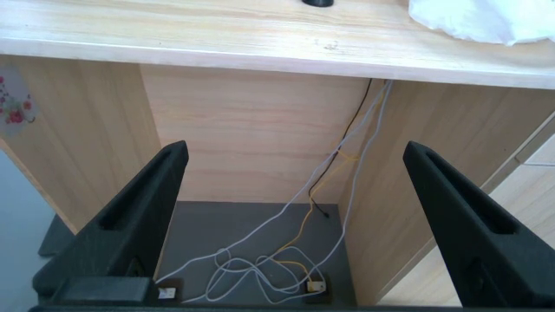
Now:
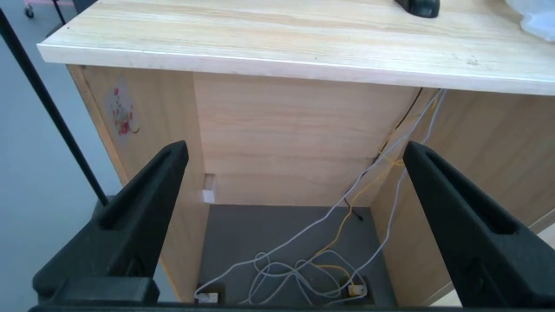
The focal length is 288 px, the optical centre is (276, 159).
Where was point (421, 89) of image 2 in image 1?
[370, 81]
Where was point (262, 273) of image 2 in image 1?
[221, 269]
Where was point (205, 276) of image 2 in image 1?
[163, 271]
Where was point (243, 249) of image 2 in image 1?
[205, 244]
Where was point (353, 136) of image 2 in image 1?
[308, 131]
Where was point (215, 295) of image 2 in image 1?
[172, 290]
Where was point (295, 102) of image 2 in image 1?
[244, 97]
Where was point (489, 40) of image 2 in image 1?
[364, 26]
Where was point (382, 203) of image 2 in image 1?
[345, 199]
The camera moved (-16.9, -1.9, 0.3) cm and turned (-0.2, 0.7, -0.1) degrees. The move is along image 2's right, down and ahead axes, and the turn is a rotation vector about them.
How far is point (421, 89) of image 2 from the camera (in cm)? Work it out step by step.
Same point in image 1: (370, 81)
Lens distortion: small
Without the rotation = (370, 81) rotated by (0.2, -0.7, 0.1) degrees = (366, 80)
Parallax in x = 366 − 421 = -55 px
Pixels from centre = 366 − 276 = 90 px
Depth = (focal length × move right − pixels from centre × move ahead) ÷ parallax = (288 × (-16.9) − 90 × 0.3) ÷ (-55) = (-4867.2 − 27) ÷ (-55) = -4894.2 ÷ (-55) = 89.0 cm
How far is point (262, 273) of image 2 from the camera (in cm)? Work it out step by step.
Same point in image 1: (221, 269)
Lens distortion: small
Without the rotation = (221, 269) rotated by (0.2, -0.7, 0.1) degrees = (217, 268)
Parallax in x = 217 − 262 = -45 px
Pixels from centre = 217 − 276 = -59 px
Depth = (focal length × move right − pixels from centre × move ahead) ÷ parallax = (288 × (-16.9) − (-59) × 0.3) ÷ (-45) = (-4867.2 − (-17.7)) ÷ (-45) = -4849.5 ÷ (-45) = 107.8 cm
